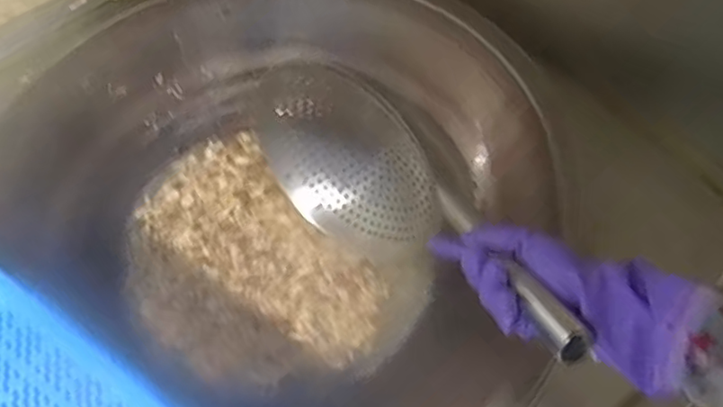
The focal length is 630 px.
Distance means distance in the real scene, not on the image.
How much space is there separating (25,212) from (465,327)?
62.6 centimetres

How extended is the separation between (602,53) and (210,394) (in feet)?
2.194

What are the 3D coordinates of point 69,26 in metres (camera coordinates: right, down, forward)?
(-0.479, -0.290, 1.028)

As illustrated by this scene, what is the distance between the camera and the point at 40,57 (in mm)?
1013

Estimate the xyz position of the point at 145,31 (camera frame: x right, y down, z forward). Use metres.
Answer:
(-0.335, -0.267, 0.971)

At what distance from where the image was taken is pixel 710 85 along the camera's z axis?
71.6 centimetres

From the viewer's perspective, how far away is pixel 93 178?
95.5 cm

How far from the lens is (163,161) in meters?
1.017

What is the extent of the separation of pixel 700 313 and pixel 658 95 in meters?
0.405

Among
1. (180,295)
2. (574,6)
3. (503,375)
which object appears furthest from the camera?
(180,295)

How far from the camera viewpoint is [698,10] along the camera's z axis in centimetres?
65.4

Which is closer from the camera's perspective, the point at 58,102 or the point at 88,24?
the point at 58,102

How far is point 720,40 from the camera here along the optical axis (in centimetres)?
66.5

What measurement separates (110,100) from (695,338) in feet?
2.818

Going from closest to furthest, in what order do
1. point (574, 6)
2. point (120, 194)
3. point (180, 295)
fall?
point (574, 6) → point (180, 295) → point (120, 194)

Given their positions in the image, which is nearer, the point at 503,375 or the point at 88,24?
the point at 503,375

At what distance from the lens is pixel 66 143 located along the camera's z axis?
3.066ft

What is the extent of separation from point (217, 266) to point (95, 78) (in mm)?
347

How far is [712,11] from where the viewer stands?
644mm

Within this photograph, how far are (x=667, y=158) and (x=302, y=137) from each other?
0.473 metres

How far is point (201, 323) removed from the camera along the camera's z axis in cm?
86.7

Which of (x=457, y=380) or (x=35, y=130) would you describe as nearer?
(x=457, y=380)

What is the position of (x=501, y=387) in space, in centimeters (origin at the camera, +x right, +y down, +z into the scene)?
(15.0, 19.7, 67.0)
